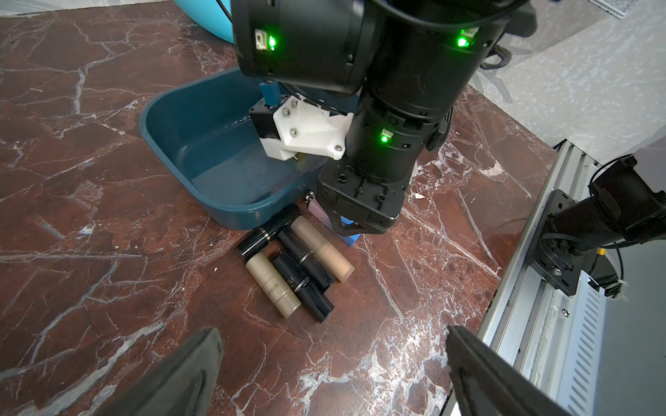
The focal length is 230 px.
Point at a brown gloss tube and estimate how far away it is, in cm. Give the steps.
Pixel: (329, 256)
Edges: (294, 220), (348, 276)
Apparent size = √((348 - 294)² + (276 - 220)²) = 78 px
Real size ≈ 8.4 cm
Distance from the camera = focal length · real size / apparent size = 230 · 8.4 / 78 = 24.8 cm
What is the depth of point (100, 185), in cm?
24.7
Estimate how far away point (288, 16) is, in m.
0.093
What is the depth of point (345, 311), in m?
0.247
